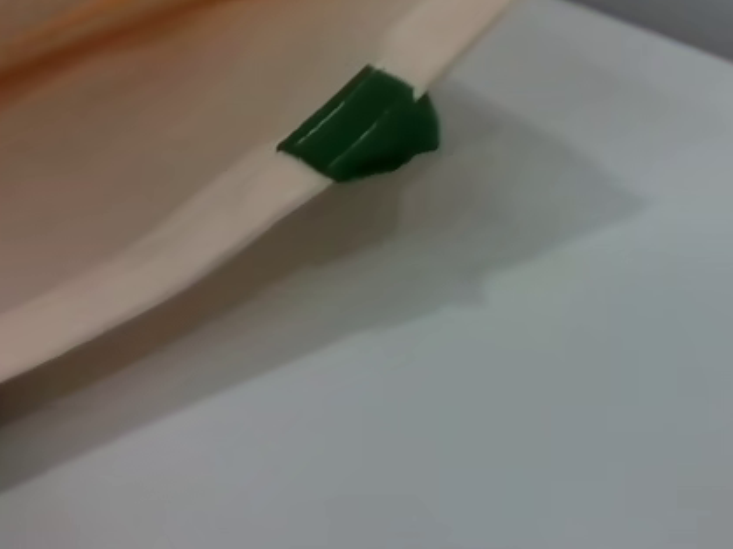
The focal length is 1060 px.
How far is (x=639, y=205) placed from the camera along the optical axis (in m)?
0.355

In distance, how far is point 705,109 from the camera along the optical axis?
0.401 meters

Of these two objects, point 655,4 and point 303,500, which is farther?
point 655,4

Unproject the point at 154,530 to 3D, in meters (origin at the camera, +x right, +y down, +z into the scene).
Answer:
(-0.053, 0.065, 0.266)

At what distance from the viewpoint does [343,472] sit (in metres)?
0.275

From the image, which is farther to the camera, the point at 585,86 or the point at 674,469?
the point at 585,86

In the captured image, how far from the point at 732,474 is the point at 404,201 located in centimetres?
15.1

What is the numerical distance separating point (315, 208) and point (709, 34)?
8.53 inches

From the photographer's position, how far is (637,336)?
0.999ft

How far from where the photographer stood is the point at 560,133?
0.396 metres

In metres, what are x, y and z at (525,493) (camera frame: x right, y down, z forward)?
(0.039, 0.054, 0.264)

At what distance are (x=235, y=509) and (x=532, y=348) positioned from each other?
0.315 feet

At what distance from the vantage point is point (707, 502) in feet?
0.843

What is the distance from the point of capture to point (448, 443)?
279mm

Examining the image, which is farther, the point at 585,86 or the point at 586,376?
the point at 585,86

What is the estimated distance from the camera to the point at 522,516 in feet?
0.847

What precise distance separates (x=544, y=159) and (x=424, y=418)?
0.440ft
